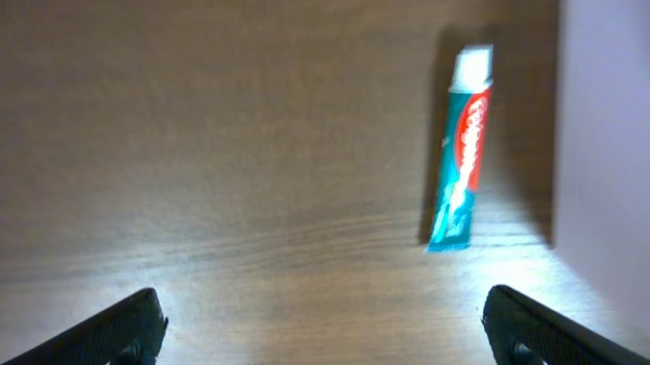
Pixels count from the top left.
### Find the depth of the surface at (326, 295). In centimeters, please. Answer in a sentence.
The distance from the camera to the surface at (326, 295) is 28 cm.

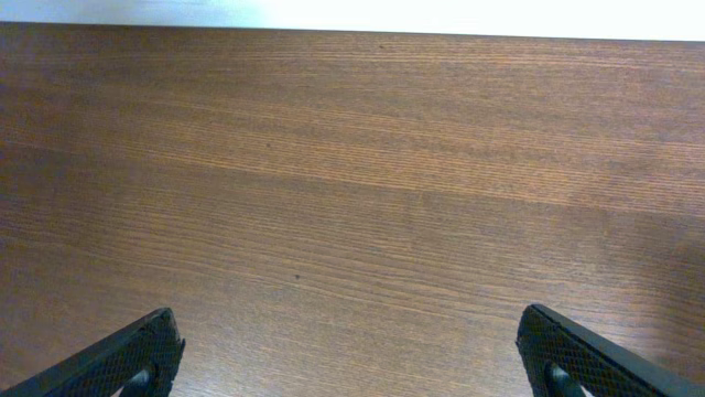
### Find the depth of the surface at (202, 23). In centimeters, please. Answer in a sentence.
The distance from the camera to the surface at (202, 23) is 38 cm.

